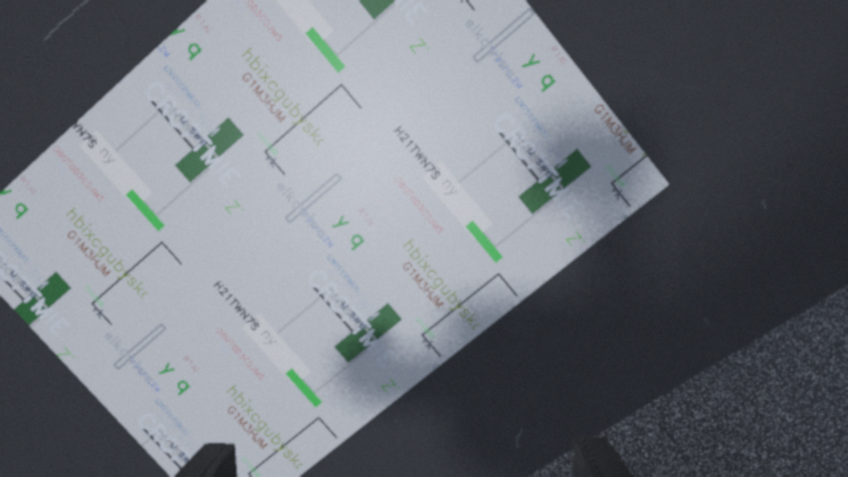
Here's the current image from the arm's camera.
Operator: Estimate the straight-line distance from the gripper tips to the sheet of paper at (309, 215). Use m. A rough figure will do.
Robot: I'd put it at 0.17 m.
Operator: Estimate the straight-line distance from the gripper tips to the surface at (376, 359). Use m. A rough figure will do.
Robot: I'd put it at 0.16 m.
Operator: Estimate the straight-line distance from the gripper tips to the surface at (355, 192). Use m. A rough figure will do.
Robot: I'd put it at 0.17 m.
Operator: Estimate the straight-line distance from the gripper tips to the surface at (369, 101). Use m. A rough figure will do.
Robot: I'd put it at 0.19 m.
